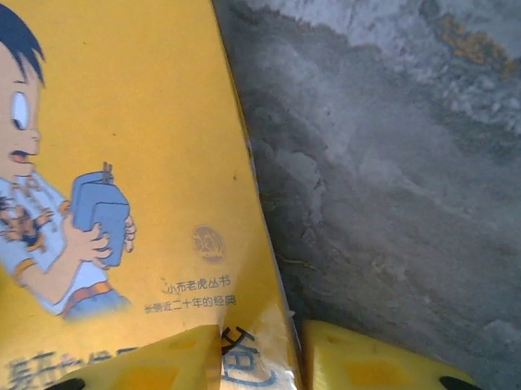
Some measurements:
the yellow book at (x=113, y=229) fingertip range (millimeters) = 50
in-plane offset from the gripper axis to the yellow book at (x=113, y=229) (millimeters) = 41 left, 23 up
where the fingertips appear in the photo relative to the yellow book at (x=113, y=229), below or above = below
